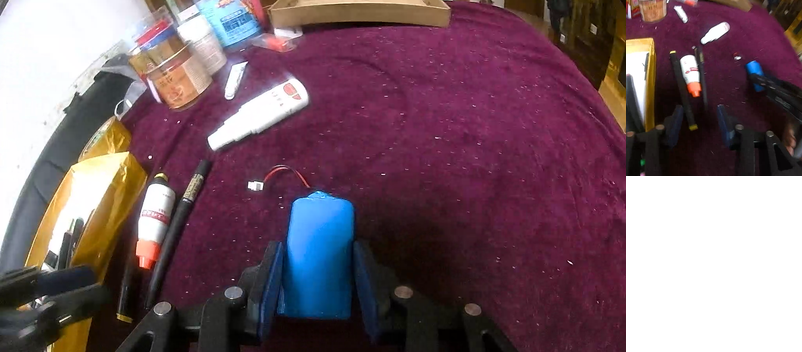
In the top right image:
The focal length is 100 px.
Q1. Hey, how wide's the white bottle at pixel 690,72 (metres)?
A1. 0.027 m

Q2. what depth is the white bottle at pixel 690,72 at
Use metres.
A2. 0.168 m

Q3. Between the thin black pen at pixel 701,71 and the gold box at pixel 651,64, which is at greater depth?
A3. the thin black pen

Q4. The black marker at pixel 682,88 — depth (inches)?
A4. 6.5 in

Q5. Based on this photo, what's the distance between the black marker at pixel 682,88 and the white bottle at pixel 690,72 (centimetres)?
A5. 2.8 cm

